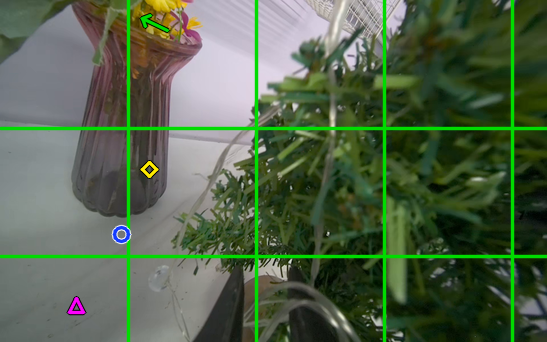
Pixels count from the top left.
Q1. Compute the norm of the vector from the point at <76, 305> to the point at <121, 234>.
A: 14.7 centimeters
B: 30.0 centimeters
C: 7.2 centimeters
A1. C: 7.2 centimeters

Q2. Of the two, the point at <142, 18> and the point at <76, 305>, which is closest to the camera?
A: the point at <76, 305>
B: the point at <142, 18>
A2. B: the point at <142, 18>

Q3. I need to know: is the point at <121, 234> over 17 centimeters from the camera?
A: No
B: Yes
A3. B: Yes

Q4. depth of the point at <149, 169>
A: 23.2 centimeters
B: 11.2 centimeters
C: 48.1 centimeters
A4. A: 23.2 centimeters

